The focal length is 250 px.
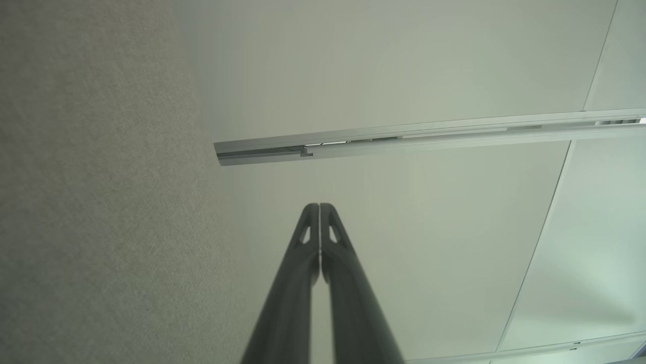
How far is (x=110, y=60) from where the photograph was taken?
175 millimetres

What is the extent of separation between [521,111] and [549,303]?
811 mm

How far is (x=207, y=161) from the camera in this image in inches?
13.41

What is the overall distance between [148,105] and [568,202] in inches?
43.34

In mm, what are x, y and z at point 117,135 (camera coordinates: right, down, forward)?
(-154, -40, 177)

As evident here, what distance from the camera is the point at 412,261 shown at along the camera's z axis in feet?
2.80

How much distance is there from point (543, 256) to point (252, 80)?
1.11m

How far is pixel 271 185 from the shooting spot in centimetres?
73.5

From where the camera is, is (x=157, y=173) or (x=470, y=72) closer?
(x=157, y=173)

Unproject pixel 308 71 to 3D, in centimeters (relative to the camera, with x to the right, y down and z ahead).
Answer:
(-4.0, -28.8, 59.8)

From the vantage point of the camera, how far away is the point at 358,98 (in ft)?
2.07

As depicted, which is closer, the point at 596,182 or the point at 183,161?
the point at 183,161

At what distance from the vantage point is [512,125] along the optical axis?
677 millimetres

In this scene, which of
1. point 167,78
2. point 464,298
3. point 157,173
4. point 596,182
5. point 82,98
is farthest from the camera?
point 464,298

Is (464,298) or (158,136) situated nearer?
(158,136)

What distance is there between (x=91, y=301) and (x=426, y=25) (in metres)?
0.73

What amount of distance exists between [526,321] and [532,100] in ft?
2.94

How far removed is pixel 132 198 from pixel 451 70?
703mm

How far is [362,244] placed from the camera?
2.702 feet

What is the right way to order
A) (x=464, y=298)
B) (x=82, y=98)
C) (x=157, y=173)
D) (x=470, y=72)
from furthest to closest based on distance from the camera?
(x=464, y=298)
(x=470, y=72)
(x=157, y=173)
(x=82, y=98)

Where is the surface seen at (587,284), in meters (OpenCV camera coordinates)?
(1.025, 0.375, 0.902)

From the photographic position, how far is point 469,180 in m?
0.74

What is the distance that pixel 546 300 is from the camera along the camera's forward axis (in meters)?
0.93
